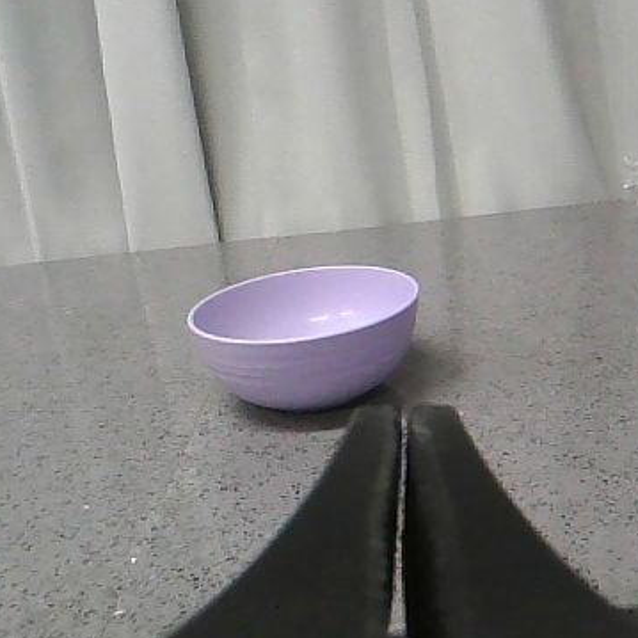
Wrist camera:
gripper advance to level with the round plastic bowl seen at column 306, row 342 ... 30 cm
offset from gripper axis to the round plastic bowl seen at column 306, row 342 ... Left 5 cm and down 13 cm
